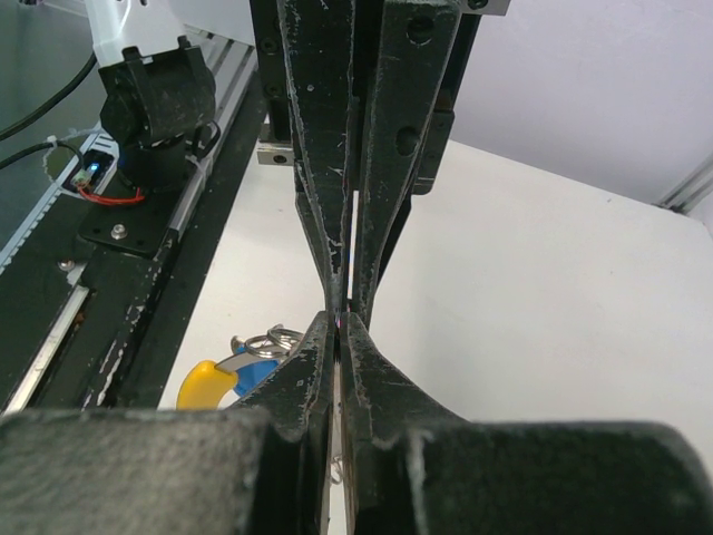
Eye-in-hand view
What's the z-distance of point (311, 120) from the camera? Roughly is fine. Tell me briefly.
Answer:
Close to 15 cm.
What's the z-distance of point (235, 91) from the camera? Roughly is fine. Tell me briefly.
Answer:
Close to 63 cm.
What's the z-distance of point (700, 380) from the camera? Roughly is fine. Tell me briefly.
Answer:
Close to 56 cm.
